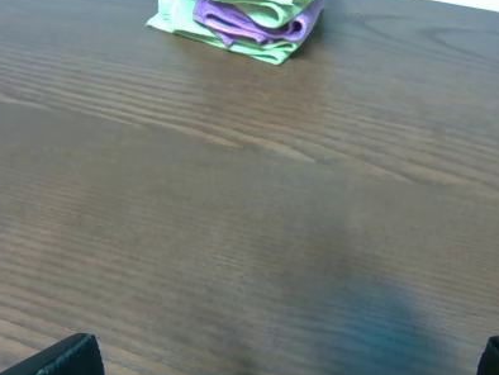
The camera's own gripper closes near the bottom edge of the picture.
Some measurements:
1. State the up/down offset of the purple cloth seen at (221, 15) from the gripper's pointing line in the end effector's frame. (Unit: inches)
2.7 in up in the tool frame.
2. The purple cloth seen at (221, 15) left of the gripper? (Y/N)
Y.
3. How far is the purple cloth seen at (221, 15) in front of your fingers, counting only the gripper's forward direction in inches?
13.4 in more.
